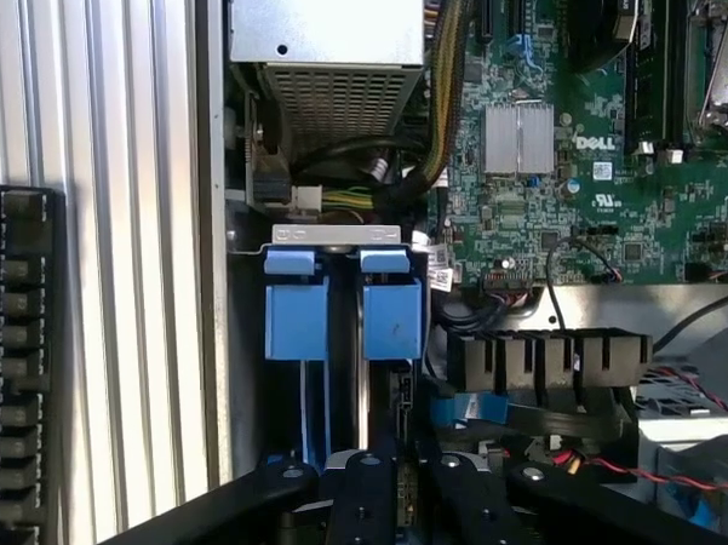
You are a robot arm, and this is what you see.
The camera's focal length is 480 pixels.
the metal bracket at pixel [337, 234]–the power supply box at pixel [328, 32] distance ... 6.5 cm.
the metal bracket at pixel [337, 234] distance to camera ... 16.7 cm.
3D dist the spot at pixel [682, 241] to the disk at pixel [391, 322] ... 25.9 cm.
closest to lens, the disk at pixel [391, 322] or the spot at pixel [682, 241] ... The disk at pixel [391, 322].
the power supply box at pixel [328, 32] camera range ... 15.3 cm.
